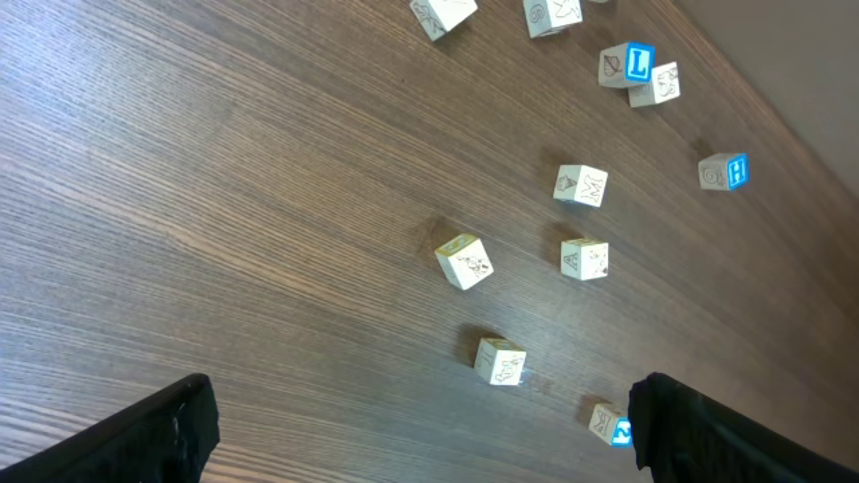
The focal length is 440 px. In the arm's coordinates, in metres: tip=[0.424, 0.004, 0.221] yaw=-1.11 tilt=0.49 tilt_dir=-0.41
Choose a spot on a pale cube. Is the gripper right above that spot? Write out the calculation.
Pale cube: pixel (499, 361)
Spot straight below the gripper: (303, 244)
Error right in the picture ≈ 0.149 m
Error up in the picture ≈ -0.101 m
Picture right, in the arm's axes = (cos(yaw), sin(yaw)) = (cos(-1.11), sin(-1.11)) = (0.445, -0.896)
Picture up, in the arm's axes = (-sin(yaw), cos(yaw)) = (0.896, 0.445)
Move = error right × picture right + error up × picture up = 0.149 × (0.445, -0.896) + (-0.101) × (0.896, 0.445) = (-0.024, -0.178) m
Goal = tip + move = (0.424, 0.004) + (-0.024, -0.178) = (0.400, -0.174) m
Length of the move = √((-0.024)² + (-0.178)²) = 0.180 m
Lined up (within 0.02 m)? 0.180 ≥ 0.02, so no
